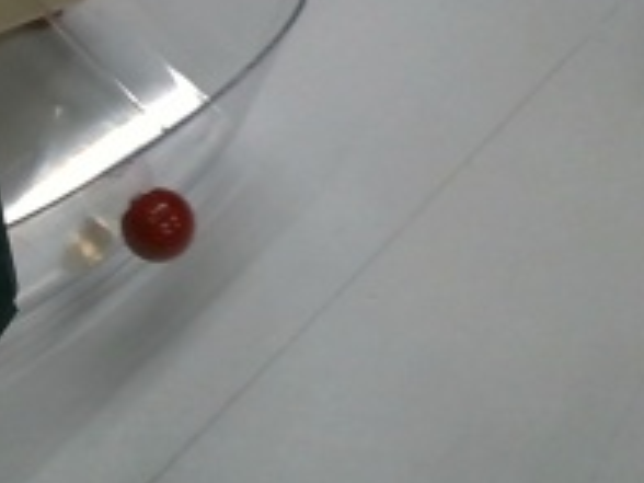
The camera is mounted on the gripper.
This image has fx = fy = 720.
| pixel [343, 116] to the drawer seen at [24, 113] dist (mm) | 108 |
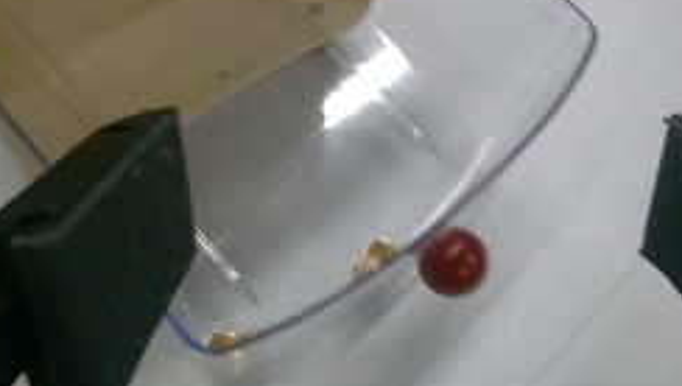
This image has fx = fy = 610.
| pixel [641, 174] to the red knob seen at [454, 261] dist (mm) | 111 |
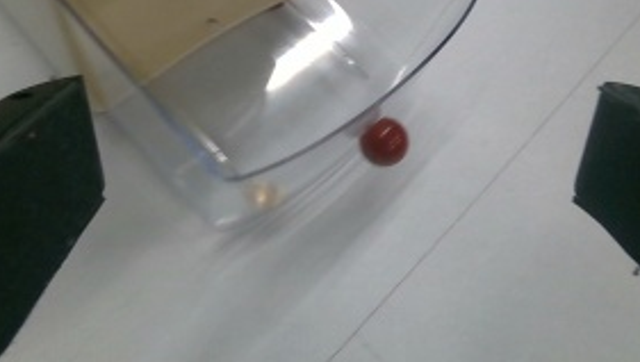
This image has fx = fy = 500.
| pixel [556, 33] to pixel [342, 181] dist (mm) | 157 |
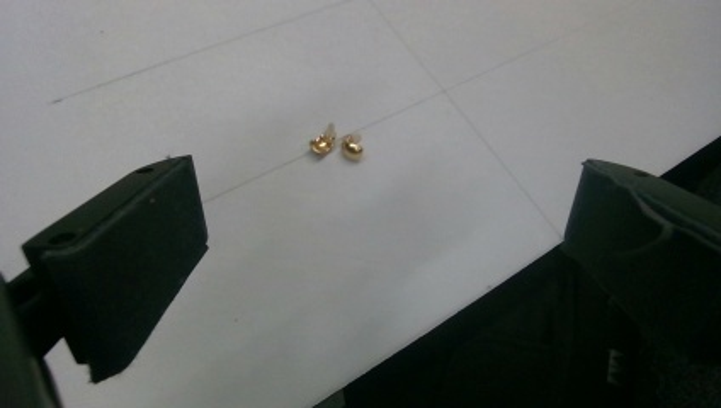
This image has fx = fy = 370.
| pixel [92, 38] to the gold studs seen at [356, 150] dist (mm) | 170 |
